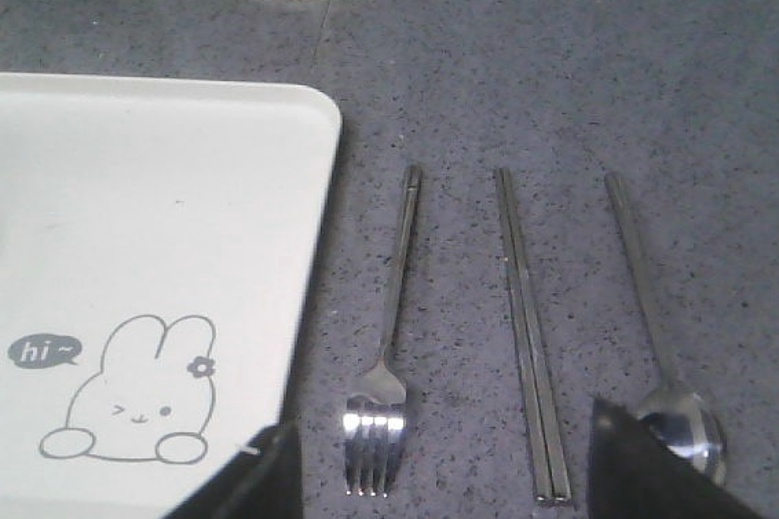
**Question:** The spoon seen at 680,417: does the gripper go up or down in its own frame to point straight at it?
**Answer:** Go down.

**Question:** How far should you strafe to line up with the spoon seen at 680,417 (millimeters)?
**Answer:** 99 millimeters right, more or less.

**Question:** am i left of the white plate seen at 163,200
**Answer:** No.

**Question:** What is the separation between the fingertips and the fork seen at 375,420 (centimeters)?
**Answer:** Looks like 17.1 centimeters.

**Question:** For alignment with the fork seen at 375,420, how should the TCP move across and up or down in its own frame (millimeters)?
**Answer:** It's 30 millimeters left and 82 millimeters down.

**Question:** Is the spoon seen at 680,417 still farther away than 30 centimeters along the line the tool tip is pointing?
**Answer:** No.

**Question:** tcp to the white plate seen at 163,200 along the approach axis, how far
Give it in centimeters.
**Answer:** 25.6 centimeters or so.

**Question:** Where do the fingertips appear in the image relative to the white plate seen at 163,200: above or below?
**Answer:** In the image, the fingertips are below the white plate seen at 163,200.

